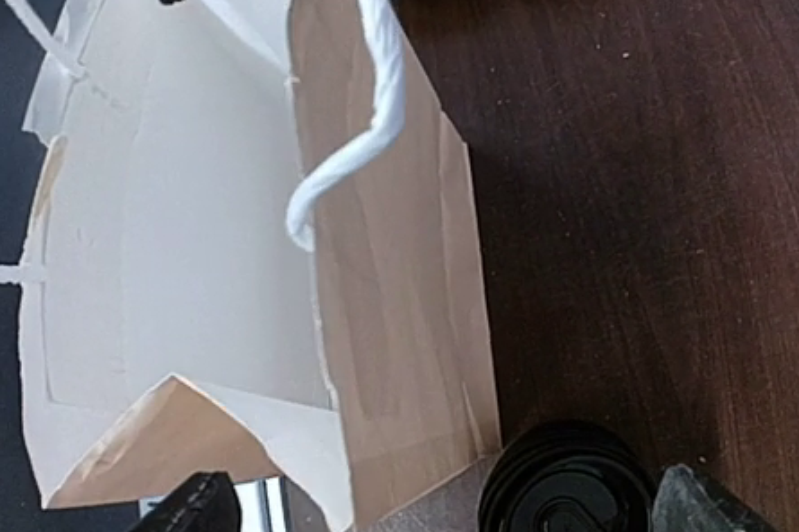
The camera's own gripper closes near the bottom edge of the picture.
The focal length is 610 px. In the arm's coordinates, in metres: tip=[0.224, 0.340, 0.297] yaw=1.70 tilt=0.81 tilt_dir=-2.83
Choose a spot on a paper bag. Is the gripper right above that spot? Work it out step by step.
Paper bag: pixel (194, 342)
Spot straight below the gripper: (526, 448)
Offset right in the picture ~ -0.109 m
Offset up in the picture ~ 0.040 m
Picture right, in the arm's axes = (cos(yaw), sin(yaw)) = (cos(1.70), sin(1.70)) = (-0.129, 0.992)
Picture up, in the arm's axes = (-sin(yaw), cos(yaw)) = (-0.992, -0.129)
Move = offset right * picture right + offset up * picture up = -0.109 * (-0.129, 0.992) + 0.040 * (-0.992, -0.129) = (-0.026, -0.113) m
Goal = tip + move = (0.224, 0.340) + (-0.026, -0.113) = (0.198, 0.227) m
Length of the move = sqrt((-0.026)**2 + (-0.113)**2) = 0.116 m
Lined up (within 0.02 m)? 0.116 >= 0.02, so no
